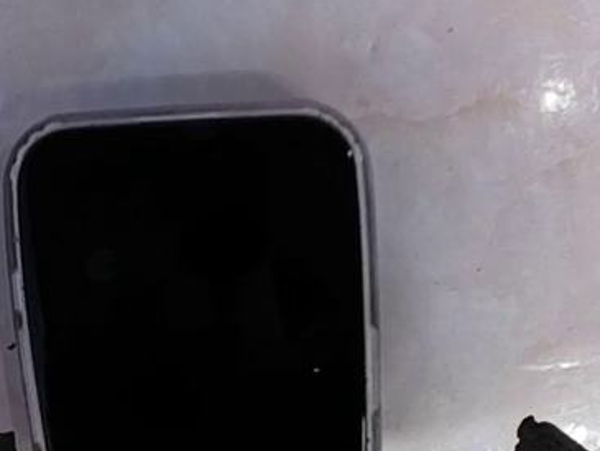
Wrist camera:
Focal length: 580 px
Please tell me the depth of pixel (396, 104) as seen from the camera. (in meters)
0.130
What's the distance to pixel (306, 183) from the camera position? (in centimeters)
11.8
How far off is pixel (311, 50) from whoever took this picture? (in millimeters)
127
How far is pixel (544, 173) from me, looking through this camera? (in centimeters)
13.6
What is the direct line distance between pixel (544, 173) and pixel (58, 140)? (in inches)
4.4
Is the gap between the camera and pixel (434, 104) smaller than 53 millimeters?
no
